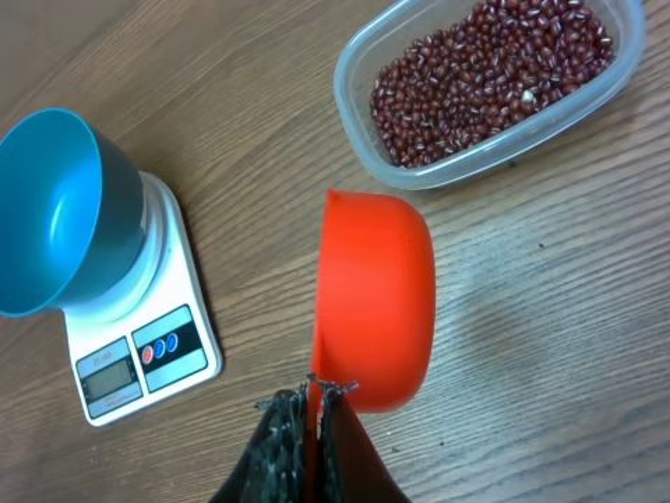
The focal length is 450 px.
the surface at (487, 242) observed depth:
30.1 cm
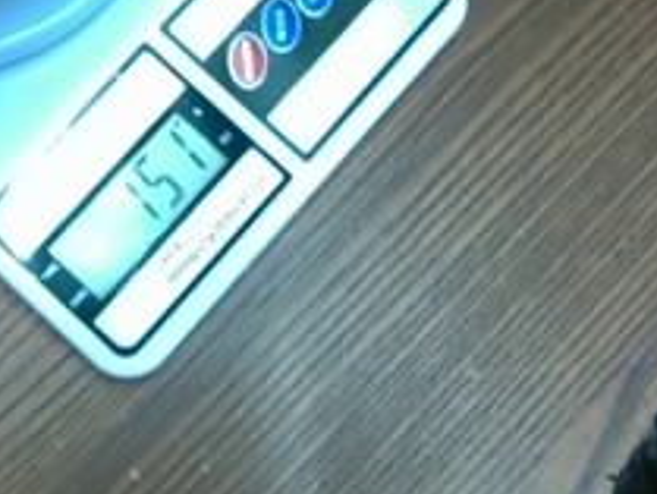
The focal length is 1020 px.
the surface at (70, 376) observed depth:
28.3 cm
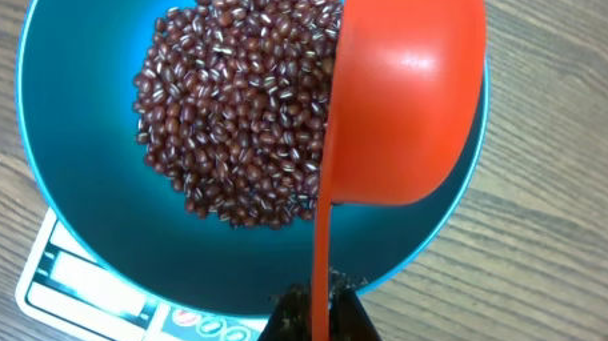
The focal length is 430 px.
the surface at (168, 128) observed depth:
19.9 cm
